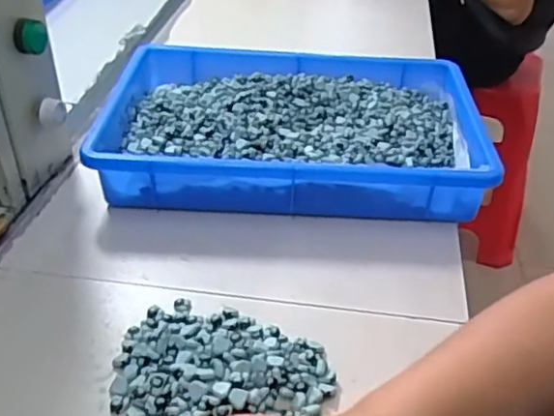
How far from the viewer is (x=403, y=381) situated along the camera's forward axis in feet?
1.13

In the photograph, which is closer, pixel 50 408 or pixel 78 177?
pixel 50 408

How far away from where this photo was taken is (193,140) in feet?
1.97

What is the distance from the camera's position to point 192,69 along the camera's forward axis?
2.382 ft

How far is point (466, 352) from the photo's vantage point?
0.35 meters

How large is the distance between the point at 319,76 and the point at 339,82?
0.02 meters

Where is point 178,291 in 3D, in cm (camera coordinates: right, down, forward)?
(-7.7, 6.5, 48.4)

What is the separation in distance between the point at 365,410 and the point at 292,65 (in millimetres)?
477

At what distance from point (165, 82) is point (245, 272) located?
320 millimetres

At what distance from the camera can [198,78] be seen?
734mm

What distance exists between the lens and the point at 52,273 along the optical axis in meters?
0.51

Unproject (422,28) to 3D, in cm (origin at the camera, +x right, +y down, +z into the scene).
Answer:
(28.1, -34.8, 117.9)

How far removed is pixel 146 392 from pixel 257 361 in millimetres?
74

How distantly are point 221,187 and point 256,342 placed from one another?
6.63 inches

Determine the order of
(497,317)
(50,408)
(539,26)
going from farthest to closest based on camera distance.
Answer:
(539,26), (50,408), (497,317)

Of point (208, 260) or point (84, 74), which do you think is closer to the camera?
point (208, 260)

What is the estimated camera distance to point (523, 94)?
1556 mm

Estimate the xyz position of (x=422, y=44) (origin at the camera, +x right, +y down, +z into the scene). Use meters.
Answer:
(0.286, -0.324, 1.200)

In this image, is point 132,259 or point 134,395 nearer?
point 134,395

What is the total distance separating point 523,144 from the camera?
5.426ft

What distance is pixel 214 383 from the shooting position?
395 mm

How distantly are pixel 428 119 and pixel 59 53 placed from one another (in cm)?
76.5

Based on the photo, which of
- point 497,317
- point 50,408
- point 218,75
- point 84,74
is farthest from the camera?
point 84,74
